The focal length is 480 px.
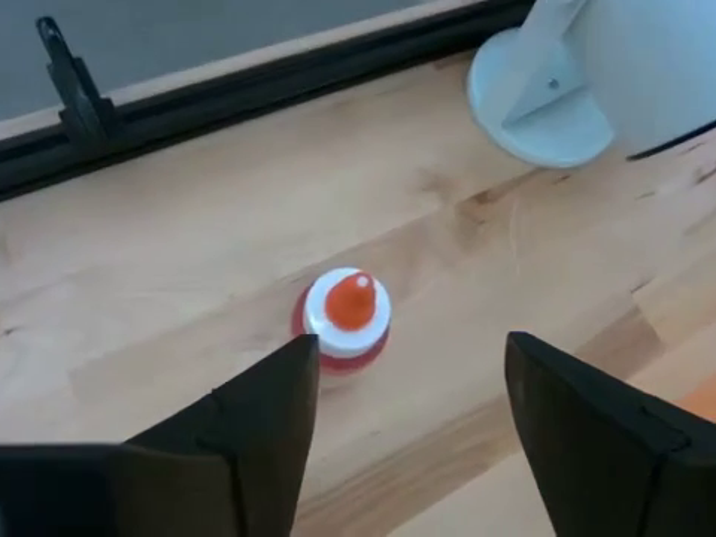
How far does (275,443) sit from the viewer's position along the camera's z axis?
7.5 centimetres

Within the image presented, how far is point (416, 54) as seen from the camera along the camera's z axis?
31.3cm

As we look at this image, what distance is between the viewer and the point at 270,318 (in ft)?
0.833

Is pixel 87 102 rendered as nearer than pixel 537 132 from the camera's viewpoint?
Yes

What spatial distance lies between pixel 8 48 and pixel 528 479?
1.212 feet

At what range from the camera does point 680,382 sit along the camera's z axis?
27.2 centimetres

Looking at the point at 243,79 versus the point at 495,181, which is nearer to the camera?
the point at 243,79

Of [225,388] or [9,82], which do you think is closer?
[225,388]

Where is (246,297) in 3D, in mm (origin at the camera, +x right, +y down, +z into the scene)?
(-58, 15, 256)

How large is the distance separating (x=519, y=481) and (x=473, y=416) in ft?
0.127

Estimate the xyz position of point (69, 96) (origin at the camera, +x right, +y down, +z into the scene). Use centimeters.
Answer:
(-14.4, -8.6, 24.5)

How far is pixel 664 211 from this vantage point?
0.312 m

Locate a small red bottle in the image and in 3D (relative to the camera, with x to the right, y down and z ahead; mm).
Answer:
(342, 319), at (-5, 16, 154)

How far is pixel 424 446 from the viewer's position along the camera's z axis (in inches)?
9.55

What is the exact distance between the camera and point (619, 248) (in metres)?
0.297

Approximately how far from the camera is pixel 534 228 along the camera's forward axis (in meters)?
0.293

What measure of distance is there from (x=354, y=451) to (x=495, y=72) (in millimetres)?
249

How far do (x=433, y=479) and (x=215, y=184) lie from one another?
0.196 meters
